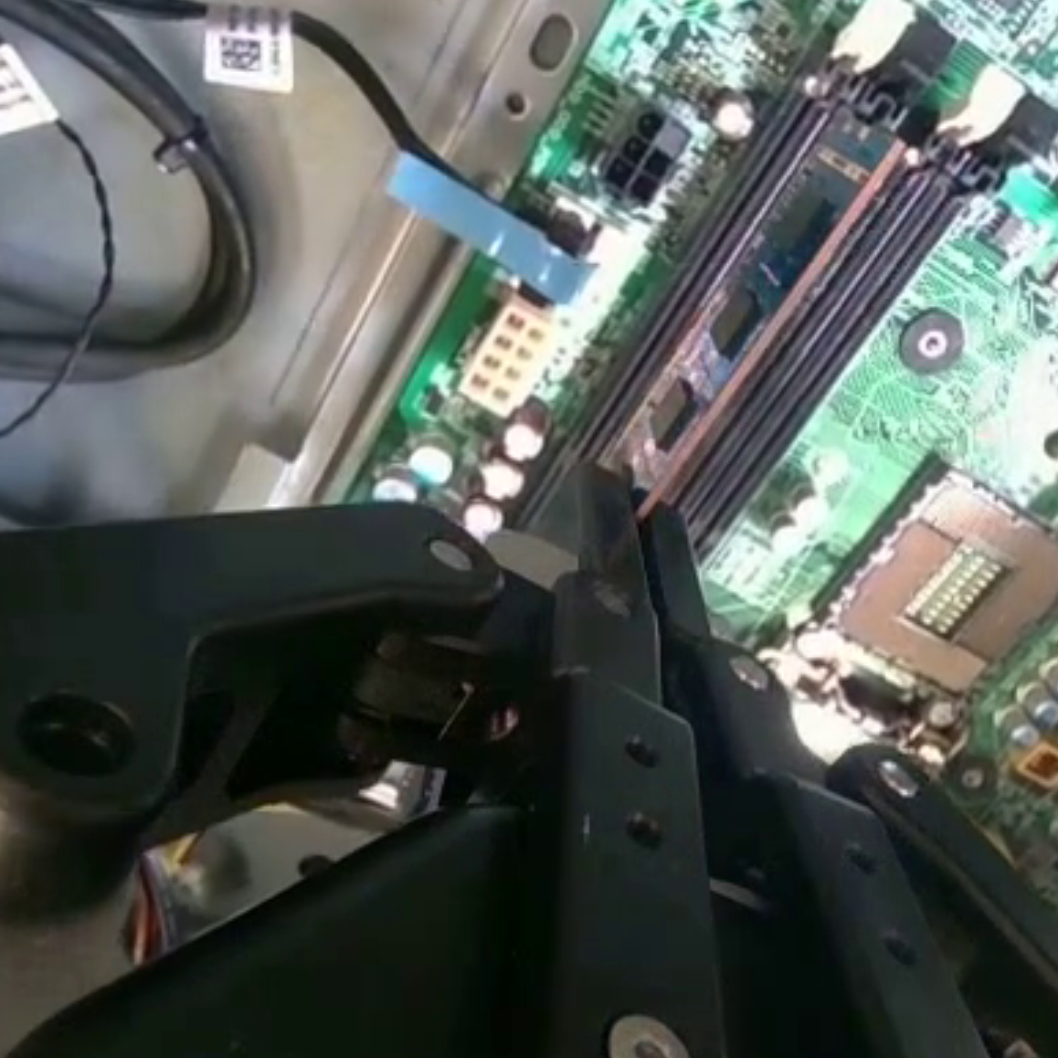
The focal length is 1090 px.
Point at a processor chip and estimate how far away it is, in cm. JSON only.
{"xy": [966, 576], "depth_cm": 22.4}
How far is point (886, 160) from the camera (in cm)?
17.9
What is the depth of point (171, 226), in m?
0.204
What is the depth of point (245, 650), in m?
0.089
